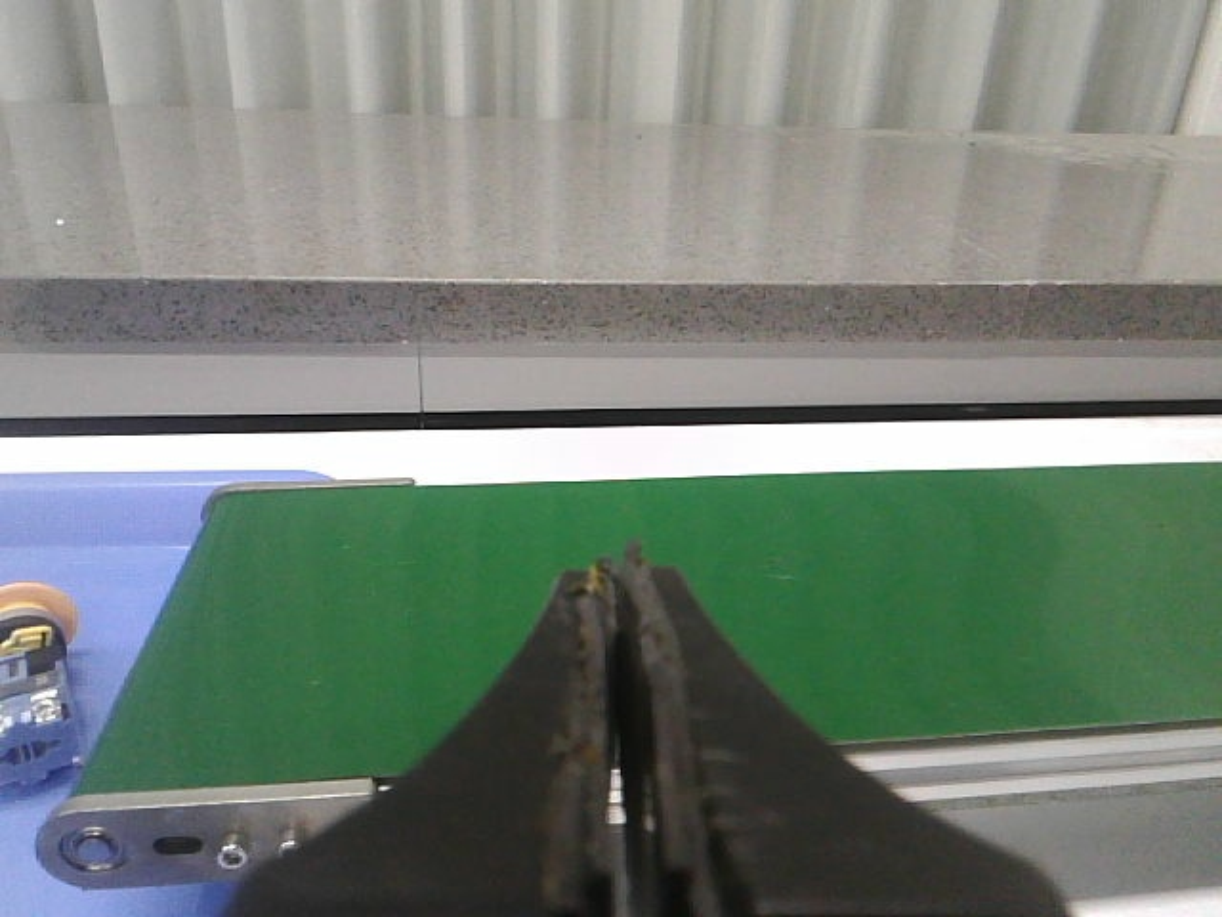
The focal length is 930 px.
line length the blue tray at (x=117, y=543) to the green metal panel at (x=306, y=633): 8 in
